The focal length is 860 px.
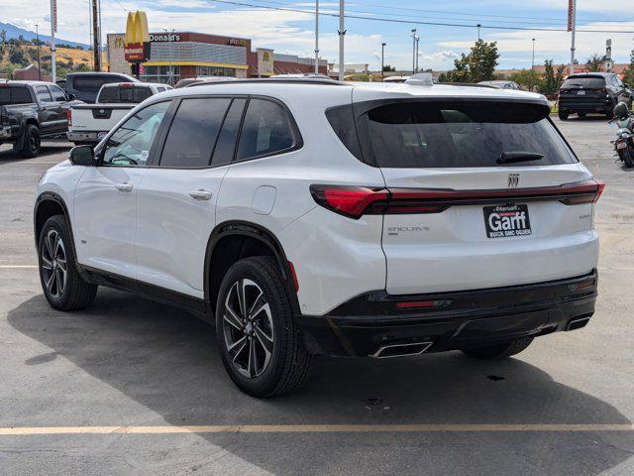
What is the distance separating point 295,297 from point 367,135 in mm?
935

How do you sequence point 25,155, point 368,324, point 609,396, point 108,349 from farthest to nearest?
point 25,155 > point 108,349 > point 609,396 > point 368,324

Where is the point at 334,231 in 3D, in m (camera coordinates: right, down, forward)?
(0.09, -0.03, 4.34)

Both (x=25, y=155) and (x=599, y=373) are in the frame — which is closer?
(x=599, y=373)

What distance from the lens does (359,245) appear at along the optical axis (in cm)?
429

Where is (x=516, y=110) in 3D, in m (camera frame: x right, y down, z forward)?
(1.14, -0.73, 4.89)

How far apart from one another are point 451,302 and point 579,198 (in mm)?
1105

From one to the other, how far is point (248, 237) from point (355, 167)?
935 mm

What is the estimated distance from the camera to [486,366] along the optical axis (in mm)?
5770

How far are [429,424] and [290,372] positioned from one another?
81 centimetres

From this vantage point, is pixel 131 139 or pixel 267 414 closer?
pixel 267 414

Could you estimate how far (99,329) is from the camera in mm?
6621

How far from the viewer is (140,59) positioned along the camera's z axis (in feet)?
173

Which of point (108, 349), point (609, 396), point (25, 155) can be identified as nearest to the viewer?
point (609, 396)

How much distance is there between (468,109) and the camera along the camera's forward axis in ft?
15.5

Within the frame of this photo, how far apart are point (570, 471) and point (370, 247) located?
143 cm

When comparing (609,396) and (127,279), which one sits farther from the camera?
(127,279)

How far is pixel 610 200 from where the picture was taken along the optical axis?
13906 mm

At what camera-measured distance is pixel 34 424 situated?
4629 millimetres

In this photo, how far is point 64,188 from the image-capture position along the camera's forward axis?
695 cm

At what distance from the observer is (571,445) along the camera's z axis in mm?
4375

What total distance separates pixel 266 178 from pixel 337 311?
3.08ft

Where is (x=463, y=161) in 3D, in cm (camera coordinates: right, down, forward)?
(77, -41, 452)
